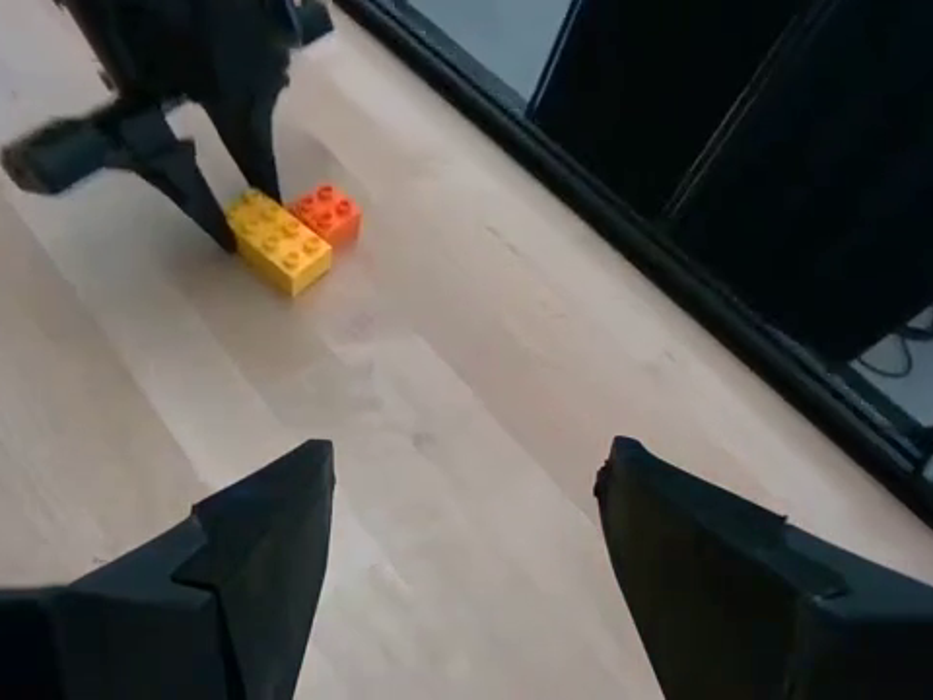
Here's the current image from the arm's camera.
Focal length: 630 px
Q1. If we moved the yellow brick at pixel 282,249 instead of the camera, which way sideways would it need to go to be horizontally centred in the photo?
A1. Right

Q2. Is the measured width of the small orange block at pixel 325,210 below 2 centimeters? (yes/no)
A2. No

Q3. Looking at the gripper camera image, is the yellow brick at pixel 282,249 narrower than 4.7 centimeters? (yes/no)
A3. Yes

